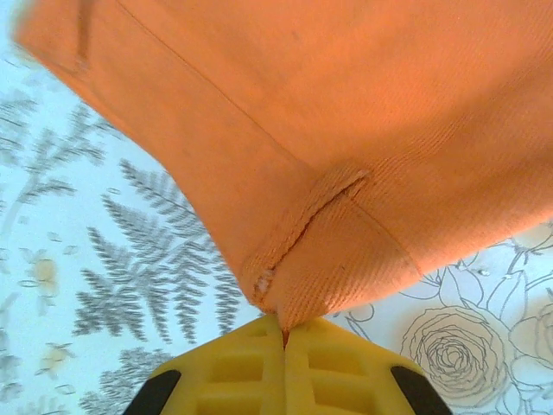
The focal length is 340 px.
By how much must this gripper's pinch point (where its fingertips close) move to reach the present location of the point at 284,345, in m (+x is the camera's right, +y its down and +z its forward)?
(-0.001, -0.004, -0.020)

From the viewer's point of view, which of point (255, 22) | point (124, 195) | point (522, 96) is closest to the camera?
point (522, 96)

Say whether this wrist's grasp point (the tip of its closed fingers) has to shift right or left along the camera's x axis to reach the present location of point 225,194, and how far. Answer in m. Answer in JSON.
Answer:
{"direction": "left", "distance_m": 0.025}

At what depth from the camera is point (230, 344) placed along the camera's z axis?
0.244 feet

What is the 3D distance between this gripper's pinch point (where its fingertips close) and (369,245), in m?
0.041

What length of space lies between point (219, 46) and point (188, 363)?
0.130 meters

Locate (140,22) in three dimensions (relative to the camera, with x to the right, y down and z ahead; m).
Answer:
(-0.065, -0.086, 0.156)

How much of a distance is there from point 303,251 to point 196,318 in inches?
2.64

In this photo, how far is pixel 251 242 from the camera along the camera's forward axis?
0.133m

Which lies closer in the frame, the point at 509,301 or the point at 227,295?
the point at 509,301

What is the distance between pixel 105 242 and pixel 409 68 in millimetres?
157

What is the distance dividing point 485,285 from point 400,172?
53 mm

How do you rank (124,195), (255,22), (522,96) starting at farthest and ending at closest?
(124,195)
(255,22)
(522,96)

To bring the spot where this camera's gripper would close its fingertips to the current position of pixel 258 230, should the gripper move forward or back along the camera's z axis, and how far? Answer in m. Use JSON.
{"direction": "forward", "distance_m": 0.039}

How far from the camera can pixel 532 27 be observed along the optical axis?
0.120 m

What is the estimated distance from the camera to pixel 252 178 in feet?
0.461

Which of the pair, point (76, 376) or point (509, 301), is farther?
point (76, 376)

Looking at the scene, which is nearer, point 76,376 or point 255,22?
point 255,22

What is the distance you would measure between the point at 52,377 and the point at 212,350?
15.1 centimetres

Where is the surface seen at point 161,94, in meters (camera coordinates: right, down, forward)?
(-0.054, -0.052, 0.153)

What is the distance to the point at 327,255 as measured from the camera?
0.112 metres

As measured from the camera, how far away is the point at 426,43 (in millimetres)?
127

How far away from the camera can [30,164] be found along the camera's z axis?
17.7 centimetres

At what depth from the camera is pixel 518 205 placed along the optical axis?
0.362ft

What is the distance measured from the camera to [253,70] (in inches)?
5.65

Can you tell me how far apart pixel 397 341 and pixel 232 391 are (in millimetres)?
93

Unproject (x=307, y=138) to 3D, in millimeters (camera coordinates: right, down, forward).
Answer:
(11, -28, 138)
